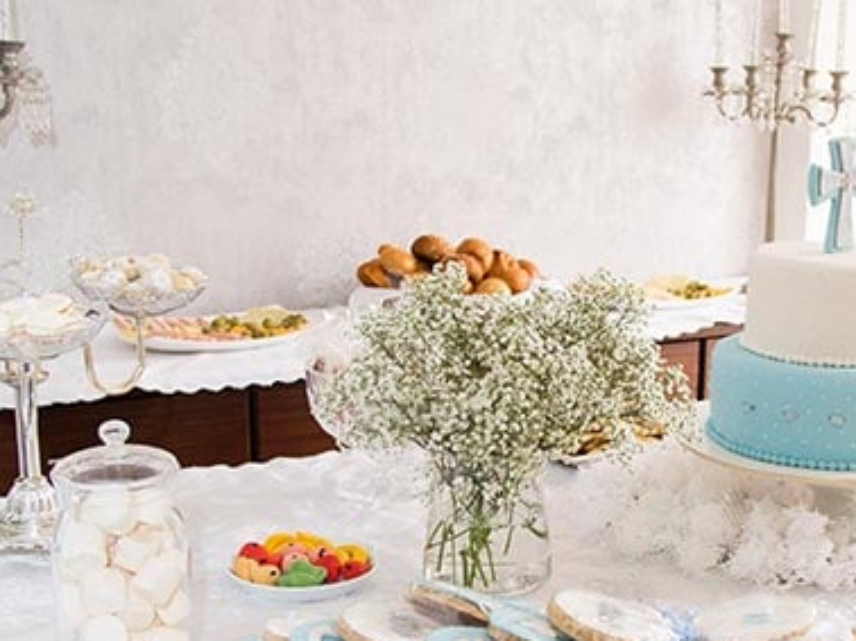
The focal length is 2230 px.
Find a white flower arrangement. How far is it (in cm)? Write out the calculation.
Pixel: (501, 388)
Endpoints: (320, 420), (678, 370)
Apparent span = √((678 − 320)² + (420 − 370)²) = 361 px
Real span ≈ 29.2 cm
Depth = focal length × real span ÷ apparent span = 2230 × 29.2 ÷ 361 = 180.4 cm
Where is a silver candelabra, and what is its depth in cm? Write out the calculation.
Pixel: (777, 100)
Endpoints: (766, 238), (791, 35)
Apparent span = √((791 − 766)² + (238 − 35)²) = 205 px
Real span ≈ 34.7 cm
Depth = focal length × real span ÷ apparent span = 2230 × 34.7 ÷ 205 = 377.5 cm
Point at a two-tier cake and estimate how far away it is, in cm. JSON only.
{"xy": [836, 365], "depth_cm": 201.5}
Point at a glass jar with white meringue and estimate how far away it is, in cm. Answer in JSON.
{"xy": [121, 567], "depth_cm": 168.3}
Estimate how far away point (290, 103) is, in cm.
326.8
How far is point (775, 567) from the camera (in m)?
1.950
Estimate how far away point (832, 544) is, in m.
1.968
